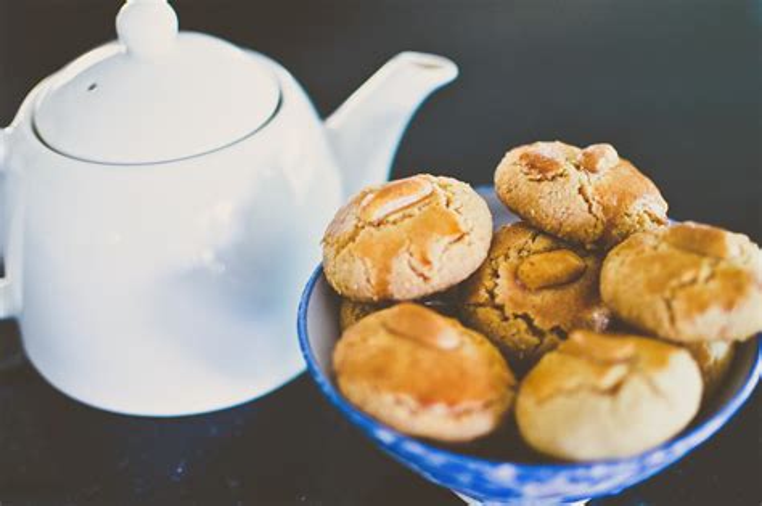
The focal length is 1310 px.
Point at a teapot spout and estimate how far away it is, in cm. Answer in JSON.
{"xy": [383, 116], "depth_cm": 40.5}
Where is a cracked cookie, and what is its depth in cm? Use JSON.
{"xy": [423, 375], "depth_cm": 30.4}
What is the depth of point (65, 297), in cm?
36.6
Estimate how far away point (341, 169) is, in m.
0.407
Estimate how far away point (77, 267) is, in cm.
36.0
